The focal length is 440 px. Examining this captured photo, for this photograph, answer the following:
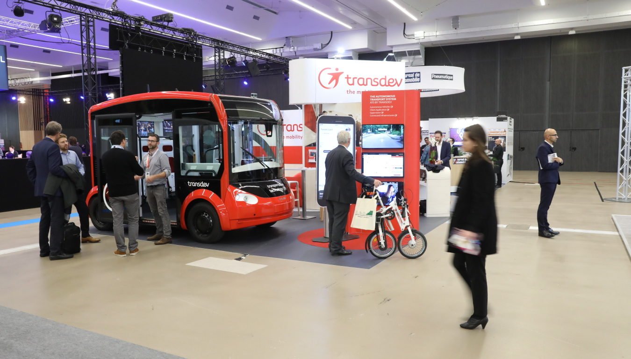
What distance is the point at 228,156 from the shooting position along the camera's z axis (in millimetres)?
6125

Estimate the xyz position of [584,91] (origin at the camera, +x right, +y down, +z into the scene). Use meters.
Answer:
(11.11, -3.63, 18.20)

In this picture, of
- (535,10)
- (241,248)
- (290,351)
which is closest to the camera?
(290,351)

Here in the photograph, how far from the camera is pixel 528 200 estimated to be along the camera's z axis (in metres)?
10.3

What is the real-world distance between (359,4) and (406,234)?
482 inches

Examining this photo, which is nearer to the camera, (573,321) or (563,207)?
(573,321)

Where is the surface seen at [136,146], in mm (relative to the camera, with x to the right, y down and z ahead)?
(-2793, -513, 6879)

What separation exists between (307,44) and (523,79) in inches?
373

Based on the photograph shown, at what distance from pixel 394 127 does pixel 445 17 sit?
1273 centimetres

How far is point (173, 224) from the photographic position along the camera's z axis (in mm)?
6652

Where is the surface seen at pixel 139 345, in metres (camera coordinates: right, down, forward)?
(-1.25, 1.18, 3.13)

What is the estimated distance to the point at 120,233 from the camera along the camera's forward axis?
5.62m

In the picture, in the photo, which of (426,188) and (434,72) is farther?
(434,72)

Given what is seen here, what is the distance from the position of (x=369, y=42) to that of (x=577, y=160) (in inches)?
400

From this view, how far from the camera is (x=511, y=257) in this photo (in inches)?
214

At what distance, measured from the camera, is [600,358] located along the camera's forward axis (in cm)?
286

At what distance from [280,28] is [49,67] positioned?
14837mm

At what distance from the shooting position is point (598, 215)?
8227 mm

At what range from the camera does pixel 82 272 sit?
499 cm

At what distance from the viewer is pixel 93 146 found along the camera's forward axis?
23.9ft

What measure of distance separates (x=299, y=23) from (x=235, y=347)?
57.9 feet

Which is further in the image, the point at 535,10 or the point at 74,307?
the point at 535,10

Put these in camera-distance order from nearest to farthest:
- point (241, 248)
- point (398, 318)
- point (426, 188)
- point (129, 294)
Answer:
point (398, 318), point (129, 294), point (241, 248), point (426, 188)
